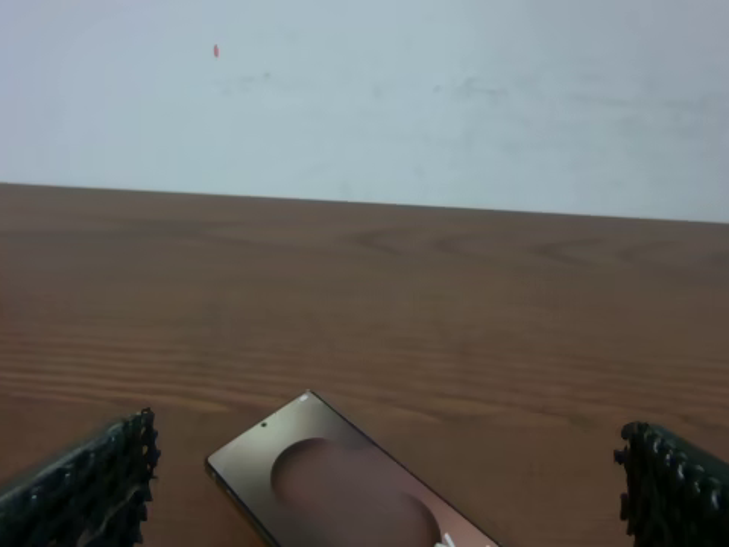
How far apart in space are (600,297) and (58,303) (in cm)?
47.2

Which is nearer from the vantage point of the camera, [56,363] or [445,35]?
[56,363]

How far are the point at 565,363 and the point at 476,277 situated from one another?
13.2 cm

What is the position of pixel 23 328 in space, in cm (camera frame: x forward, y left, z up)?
(38.9, 25.6, -4.2)

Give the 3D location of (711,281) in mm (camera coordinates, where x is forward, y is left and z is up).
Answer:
(477, -355, -8)

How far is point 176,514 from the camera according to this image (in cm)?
26.1

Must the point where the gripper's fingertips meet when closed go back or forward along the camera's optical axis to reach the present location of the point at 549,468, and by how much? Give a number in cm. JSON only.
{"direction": "forward", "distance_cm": 19.1}

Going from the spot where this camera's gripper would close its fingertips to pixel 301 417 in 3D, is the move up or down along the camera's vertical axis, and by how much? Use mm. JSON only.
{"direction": "down", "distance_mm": 54}

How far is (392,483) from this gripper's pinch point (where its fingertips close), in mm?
190

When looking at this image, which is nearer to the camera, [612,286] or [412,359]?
[412,359]

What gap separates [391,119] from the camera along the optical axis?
568mm

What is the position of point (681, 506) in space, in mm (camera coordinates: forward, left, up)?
(75, -51, -38)

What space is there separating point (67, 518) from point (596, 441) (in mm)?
307

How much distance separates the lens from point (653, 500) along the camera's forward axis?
0.08m

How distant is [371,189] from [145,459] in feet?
1.77

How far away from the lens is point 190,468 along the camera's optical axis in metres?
0.29

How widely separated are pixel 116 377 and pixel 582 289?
0.40 m

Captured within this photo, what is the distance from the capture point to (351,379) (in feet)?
1.15

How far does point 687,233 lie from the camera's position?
0.58 m

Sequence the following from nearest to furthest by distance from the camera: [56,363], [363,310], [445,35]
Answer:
[56,363] → [363,310] → [445,35]

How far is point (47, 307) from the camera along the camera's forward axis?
0.41m

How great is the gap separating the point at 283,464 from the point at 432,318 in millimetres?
183

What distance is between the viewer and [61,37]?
54.6 centimetres

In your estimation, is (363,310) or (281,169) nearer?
(363,310)

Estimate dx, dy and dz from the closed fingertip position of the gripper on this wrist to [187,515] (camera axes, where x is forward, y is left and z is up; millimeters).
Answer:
(166, 97, -92)

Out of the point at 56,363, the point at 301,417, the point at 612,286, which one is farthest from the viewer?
the point at 612,286

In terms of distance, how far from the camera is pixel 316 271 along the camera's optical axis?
0.47 m
